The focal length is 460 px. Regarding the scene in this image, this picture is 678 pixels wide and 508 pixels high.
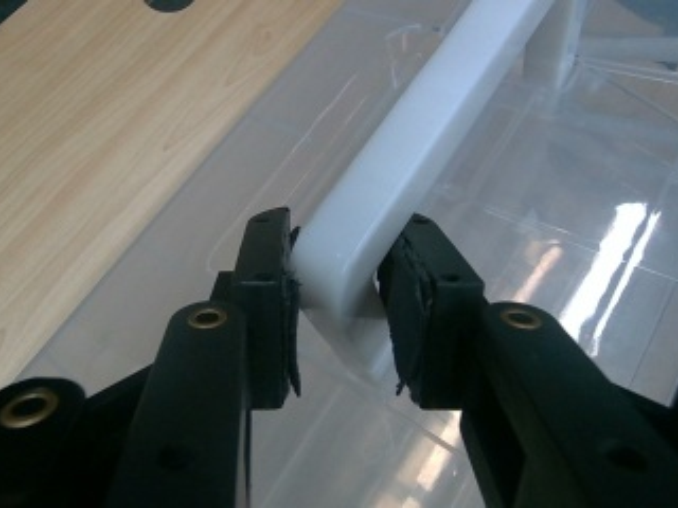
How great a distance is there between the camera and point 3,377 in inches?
11.51

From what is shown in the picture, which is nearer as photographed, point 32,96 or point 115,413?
point 115,413

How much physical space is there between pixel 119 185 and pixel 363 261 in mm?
302

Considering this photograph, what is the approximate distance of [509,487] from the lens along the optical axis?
0.068m

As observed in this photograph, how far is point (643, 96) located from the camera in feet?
1.371

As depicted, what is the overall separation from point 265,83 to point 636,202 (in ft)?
1.041

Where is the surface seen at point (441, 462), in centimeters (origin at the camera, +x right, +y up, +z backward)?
(6.9, -14.2, -31.8)

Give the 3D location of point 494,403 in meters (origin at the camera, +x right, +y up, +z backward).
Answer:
(0.025, -0.024, -0.076)

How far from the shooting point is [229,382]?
0.199 ft

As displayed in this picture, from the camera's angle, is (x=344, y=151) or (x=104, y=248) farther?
(x=344, y=151)

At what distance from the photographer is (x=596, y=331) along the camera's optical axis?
1.164ft

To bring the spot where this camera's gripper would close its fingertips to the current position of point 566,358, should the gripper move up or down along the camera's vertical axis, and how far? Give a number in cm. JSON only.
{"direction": "down", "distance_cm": 2.0}

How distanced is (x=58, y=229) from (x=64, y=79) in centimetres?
13.0

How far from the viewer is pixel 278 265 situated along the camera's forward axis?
8.6 cm

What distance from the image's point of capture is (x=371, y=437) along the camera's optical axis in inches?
12.43

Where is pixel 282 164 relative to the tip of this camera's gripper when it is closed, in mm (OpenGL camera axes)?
(-42, 67, -255)

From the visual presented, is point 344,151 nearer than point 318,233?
No

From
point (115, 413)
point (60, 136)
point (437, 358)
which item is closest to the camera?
point (115, 413)

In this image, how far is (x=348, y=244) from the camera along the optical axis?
0.096 meters

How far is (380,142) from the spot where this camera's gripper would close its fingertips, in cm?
2.5

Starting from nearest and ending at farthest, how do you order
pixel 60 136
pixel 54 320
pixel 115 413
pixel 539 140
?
pixel 115 413
pixel 54 320
pixel 60 136
pixel 539 140

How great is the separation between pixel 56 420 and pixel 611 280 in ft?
1.294

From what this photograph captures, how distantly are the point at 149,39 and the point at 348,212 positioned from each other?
0.367 m

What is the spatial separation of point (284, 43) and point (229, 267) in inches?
8.08

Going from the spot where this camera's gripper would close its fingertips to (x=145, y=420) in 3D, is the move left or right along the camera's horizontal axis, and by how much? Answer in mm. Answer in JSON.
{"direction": "left", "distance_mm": 20}

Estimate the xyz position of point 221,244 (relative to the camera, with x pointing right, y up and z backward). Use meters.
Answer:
(-0.088, 0.007, -0.338)

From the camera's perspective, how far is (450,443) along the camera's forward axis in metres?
0.322
